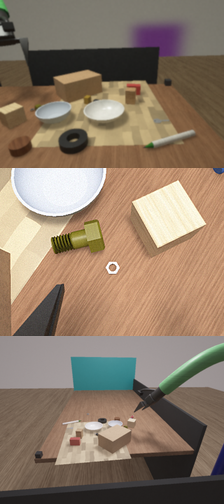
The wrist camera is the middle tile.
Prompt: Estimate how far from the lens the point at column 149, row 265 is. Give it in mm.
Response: 268

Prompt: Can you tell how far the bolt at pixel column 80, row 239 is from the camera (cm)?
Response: 25.2

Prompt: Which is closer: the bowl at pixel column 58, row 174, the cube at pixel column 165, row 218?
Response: cube

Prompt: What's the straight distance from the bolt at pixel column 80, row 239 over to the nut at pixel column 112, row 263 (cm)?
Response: 4.5

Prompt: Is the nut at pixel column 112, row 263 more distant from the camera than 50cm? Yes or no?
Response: No.

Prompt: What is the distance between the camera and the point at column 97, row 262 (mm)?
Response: 271

